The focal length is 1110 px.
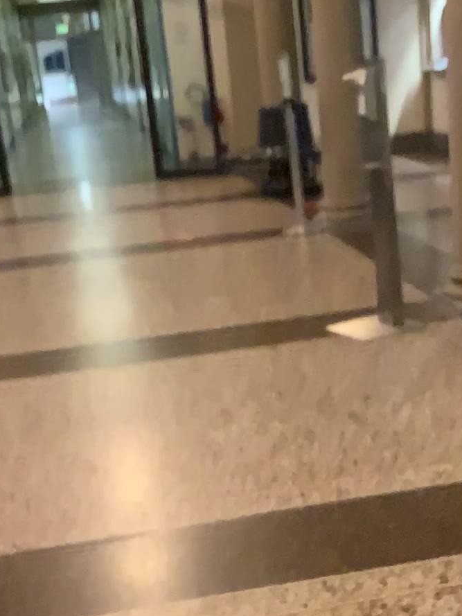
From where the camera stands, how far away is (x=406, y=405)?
14.6ft

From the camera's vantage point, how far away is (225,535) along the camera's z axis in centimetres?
344

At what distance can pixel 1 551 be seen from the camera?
350 centimetres

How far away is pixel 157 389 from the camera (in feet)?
16.4
